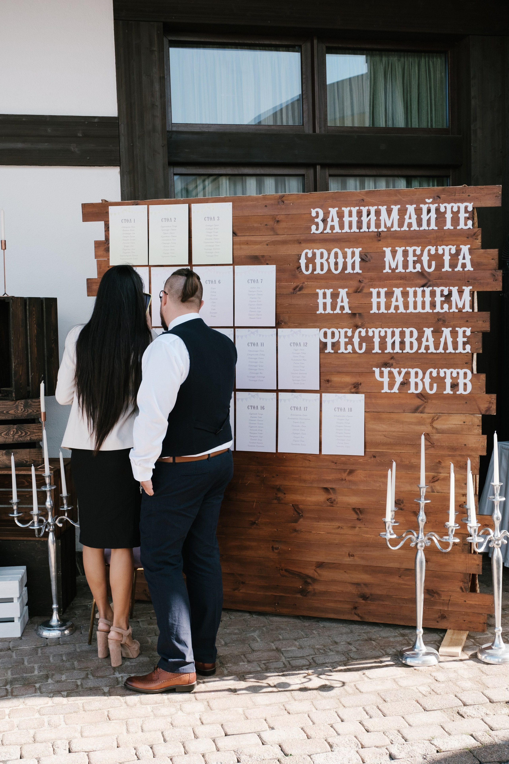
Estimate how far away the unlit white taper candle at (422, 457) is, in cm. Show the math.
Opposite edges: (422, 433), (422, 486)
True size ≈ 23.1 cm
Apparent size = 486 - 433 = 53 px
Focal length ≈ 930 px
Distance = focal length · true size / apparent size = 930 · 23.1 / 53 = 405.3 cm
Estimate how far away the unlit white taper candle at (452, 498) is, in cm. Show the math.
Opposite edges: (453, 464), (451, 526)
True size ≈ 25.9 cm
Apparent size = √((453 - 451)² + (526 - 464)²) = 62 px
Distance = focal length · true size / apparent size = 930 · 25.9 / 62 = 388.5 cm
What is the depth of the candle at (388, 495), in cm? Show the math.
Opposite edges: (388, 469), (388, 521)
True size ≈ 22.4 cm
Apparent size = 521 - 469 = 52 px
Distance = focal length · true size / apparent size = 930 · 22.4 / 52 = 400.6 cm
